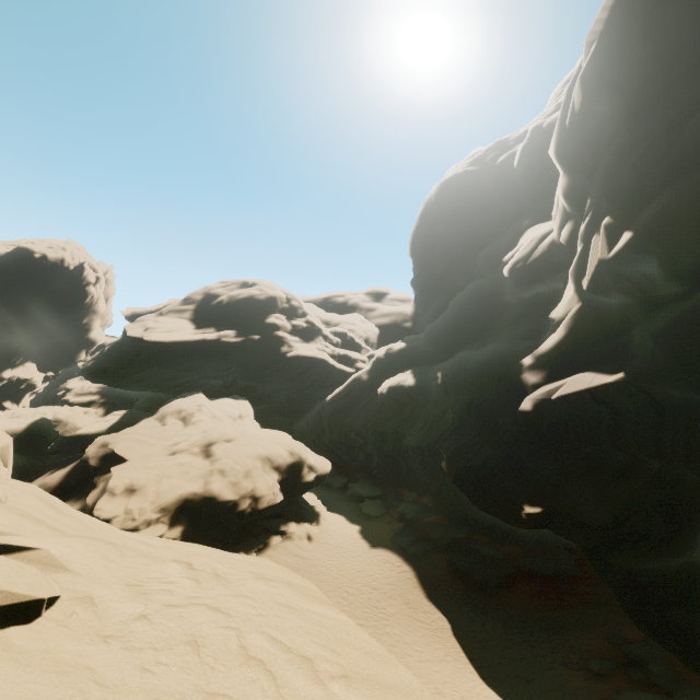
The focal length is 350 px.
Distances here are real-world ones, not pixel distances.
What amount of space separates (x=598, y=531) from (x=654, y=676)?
19.2 ft

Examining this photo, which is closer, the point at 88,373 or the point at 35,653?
the point at 35,653

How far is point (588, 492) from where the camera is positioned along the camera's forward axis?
17.0 metres

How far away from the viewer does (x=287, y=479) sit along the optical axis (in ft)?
91.9

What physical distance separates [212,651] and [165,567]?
216 cm

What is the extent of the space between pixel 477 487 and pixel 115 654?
72.4 ft

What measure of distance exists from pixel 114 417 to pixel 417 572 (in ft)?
166

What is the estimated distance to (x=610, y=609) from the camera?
20.5 m

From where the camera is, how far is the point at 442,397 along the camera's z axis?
33.3 metres

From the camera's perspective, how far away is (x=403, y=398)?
38.4 metres

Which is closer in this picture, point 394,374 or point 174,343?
point 174,343

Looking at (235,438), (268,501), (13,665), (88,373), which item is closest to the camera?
(13,665)

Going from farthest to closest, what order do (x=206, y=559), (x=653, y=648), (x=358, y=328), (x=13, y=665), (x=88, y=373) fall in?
(x=358, y=328) → (x=88, y=373) → (x=653, y=648) → (x=206, y=559) → (x=13, y=665)

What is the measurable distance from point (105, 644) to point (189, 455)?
23572 millimetres

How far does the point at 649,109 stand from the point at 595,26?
5.04 metres

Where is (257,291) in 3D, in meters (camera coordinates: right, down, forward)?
(-13.13, -8.31, 49.72)

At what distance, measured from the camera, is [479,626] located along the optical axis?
63.4 ft

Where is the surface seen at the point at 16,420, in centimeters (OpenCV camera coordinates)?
(-3503, 742, 3681)

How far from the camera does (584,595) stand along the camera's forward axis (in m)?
21.5

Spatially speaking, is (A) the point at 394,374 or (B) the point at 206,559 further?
(A) the point at 394,374

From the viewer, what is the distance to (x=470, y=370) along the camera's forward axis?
2952 cm

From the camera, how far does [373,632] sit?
17.5 meters

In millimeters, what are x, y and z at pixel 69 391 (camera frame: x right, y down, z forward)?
(-46641, 6819, 58188)
